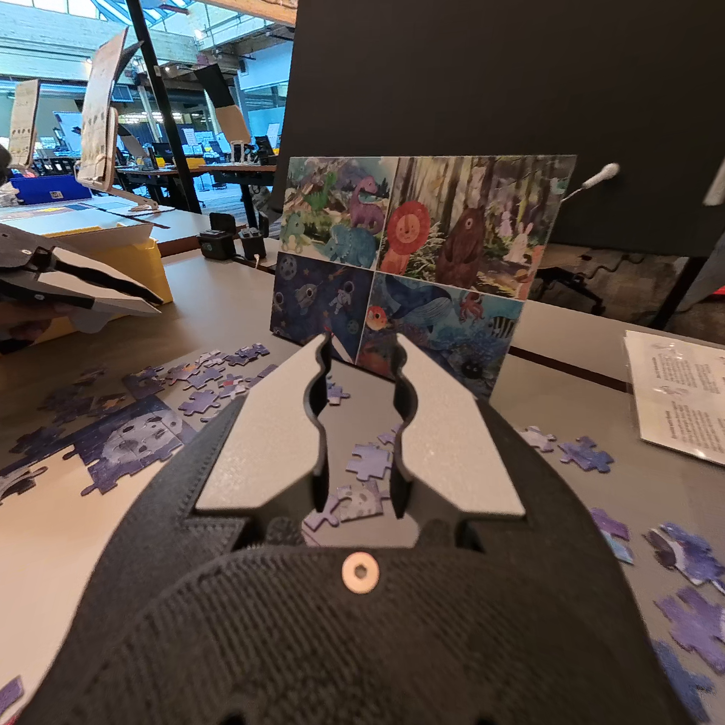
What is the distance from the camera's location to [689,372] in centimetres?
33.6

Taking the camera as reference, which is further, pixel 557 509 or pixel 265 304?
pixel 265 304

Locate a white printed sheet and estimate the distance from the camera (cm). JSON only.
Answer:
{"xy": [678, 396], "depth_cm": 30.5}

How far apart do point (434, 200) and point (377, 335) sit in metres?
0.14

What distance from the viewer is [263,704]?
0.04 metres

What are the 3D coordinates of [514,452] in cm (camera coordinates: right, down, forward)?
(3.8, 2.3, 7.6)

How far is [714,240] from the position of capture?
216 mm

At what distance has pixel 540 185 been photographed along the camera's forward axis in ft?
0.79

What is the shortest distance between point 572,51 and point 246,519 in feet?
1.24

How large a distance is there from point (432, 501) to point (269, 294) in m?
0.54

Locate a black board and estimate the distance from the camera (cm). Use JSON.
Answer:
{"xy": [490, 78], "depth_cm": 27.0}

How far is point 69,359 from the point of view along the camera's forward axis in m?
0.39

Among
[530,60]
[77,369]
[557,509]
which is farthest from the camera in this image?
[77,369]

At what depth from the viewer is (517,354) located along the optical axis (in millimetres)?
377

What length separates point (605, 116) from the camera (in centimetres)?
23.4

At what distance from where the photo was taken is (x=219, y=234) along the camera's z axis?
27.45 inches

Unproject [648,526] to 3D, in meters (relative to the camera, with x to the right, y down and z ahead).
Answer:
(0.195, 0.112, 0.207)

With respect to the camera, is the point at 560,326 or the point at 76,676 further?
the point at 560,326

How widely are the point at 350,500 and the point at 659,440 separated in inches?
10.53
